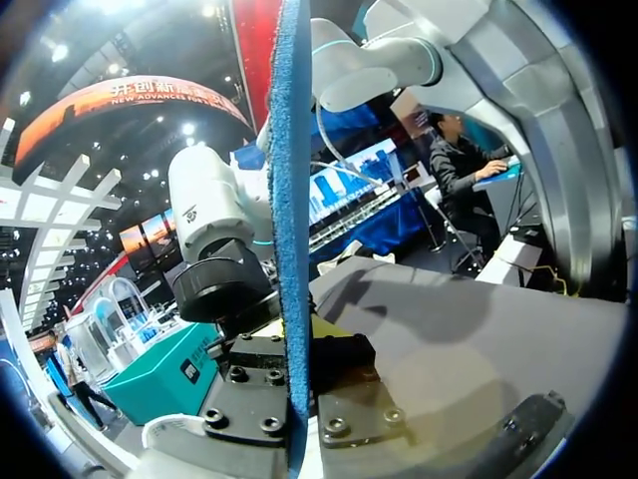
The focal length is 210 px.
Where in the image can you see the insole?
(290, 249)

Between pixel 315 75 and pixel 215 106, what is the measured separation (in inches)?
191.75

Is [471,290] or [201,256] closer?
[201,256]

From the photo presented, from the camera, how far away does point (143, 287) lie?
4.106 metres

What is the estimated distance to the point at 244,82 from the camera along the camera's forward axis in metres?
3.585

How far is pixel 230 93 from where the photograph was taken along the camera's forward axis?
3838 millimetres

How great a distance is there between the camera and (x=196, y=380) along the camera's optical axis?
36.8 centimetres

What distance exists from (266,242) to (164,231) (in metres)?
5.994

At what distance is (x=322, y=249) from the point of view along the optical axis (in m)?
2.453

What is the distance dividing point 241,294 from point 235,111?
5.394 meters

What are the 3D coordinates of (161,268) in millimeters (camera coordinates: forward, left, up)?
(4605, 4035, -806)

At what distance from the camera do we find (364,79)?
0.830 feet

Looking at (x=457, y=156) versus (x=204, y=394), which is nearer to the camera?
(x=204, y=394)

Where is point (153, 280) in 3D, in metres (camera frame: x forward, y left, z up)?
(4.355, 4.210, -1.111)

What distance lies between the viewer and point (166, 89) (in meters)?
2.562

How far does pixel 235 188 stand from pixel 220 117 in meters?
5.301

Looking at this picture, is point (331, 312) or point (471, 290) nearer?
point (471, 290)

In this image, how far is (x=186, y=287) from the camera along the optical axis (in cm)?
13.5
